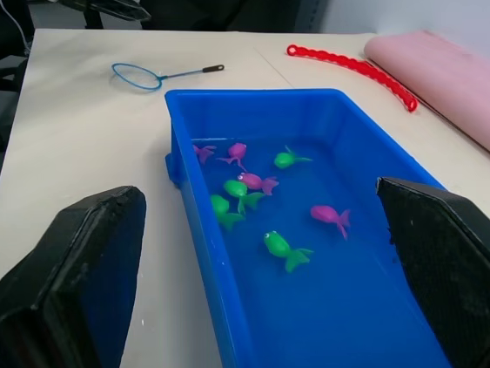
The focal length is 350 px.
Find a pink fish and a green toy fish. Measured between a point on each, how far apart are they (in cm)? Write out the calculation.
Pink fish: pixel (323, 213), depth ≈ 31.1 cm
Green toy fish: pixel (236, 189), depth ≈ 31.8 cm
Offset in the image plane ≈ 8.2 cm
Depth offset = 31.8 − 31.1 = 0.7 cm
Total distance = √(offset in the image plane² + depth offset²) = √(8.2² + 0.7²) = 8.2 cm
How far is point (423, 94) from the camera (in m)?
0.614
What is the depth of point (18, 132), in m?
0.387
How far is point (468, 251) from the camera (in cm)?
6.3
